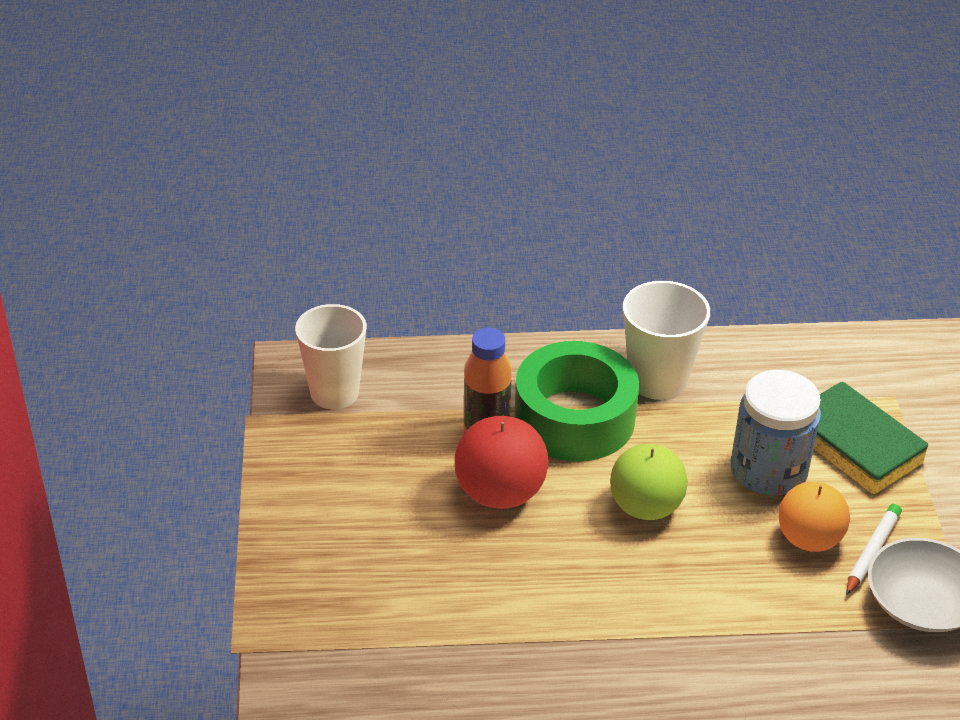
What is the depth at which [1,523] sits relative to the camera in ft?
5.280

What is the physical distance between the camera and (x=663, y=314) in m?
1.644

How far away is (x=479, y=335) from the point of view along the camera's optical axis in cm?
152.2

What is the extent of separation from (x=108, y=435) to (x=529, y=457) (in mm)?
1331

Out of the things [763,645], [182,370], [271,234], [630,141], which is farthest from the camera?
[630,141]

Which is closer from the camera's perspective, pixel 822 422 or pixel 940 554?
pixel 940 554

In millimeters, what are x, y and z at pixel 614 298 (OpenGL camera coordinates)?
(232, 106, -2924)

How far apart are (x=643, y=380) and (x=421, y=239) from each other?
1.459 m

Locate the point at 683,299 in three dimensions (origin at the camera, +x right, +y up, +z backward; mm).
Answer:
(196, 58, -1627)

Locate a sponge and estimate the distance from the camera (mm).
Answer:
[865,439], 1562 mm

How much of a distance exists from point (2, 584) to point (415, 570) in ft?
1.380

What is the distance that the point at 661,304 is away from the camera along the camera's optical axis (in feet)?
5.372

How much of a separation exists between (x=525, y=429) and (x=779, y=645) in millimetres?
287

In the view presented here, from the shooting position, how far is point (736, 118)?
3341 mm

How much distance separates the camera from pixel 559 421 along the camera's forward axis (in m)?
1.540

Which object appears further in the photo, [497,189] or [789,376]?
[497,189]

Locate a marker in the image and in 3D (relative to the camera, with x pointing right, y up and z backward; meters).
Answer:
(873, 546), at (0.344, -0.163, -1.481)

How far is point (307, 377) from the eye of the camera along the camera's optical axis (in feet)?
5.263

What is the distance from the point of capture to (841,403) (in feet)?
5.240
